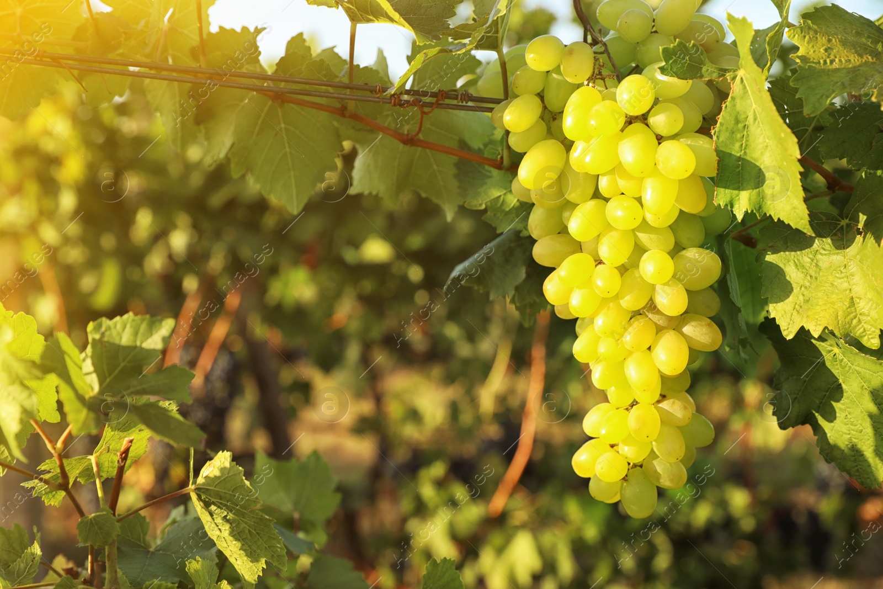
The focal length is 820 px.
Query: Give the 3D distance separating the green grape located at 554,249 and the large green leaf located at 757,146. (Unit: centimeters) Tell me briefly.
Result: Approximately 10.8 cm.
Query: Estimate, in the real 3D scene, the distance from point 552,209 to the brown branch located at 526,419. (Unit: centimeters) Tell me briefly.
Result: Approximately 69.7 cm.
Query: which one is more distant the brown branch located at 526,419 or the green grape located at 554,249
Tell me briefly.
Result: The brown branch.
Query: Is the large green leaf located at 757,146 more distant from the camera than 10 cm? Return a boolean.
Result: True
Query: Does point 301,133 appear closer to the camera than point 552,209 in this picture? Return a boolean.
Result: False
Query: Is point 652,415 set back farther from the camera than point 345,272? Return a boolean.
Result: False
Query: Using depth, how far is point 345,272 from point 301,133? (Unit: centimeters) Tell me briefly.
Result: It comes to 80.2 cm.
